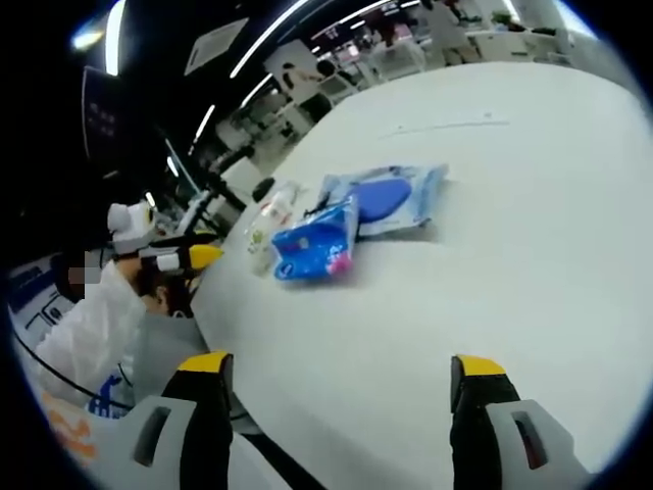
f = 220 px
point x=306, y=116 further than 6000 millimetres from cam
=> No.
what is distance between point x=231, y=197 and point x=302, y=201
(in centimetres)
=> Around 50.6 centimetres.
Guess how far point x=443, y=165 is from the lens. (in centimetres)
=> Approximately 23.4 centimetres.
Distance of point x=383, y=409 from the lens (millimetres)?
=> It's about 151 millimetres away.
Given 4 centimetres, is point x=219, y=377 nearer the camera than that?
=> No.
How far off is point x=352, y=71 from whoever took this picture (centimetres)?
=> 248.7 centimetres, roughly.
